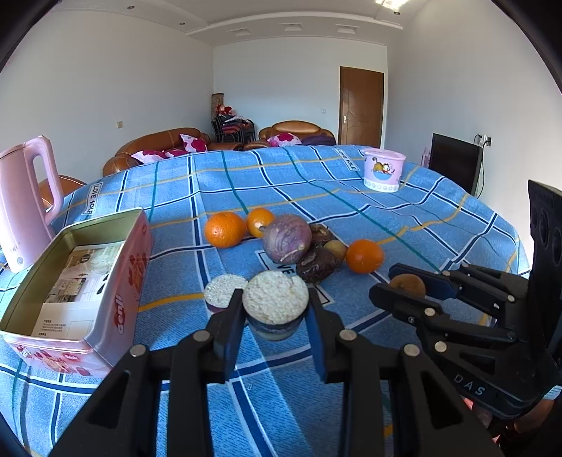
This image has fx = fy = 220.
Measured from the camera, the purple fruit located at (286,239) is 19.0cm away.
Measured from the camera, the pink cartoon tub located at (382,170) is 40.9cm away.
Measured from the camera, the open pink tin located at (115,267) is 13.3cm away.
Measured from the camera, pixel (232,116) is 362.8cm away.
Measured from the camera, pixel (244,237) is 25.6cm away.
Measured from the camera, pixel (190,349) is 6.6cm away.
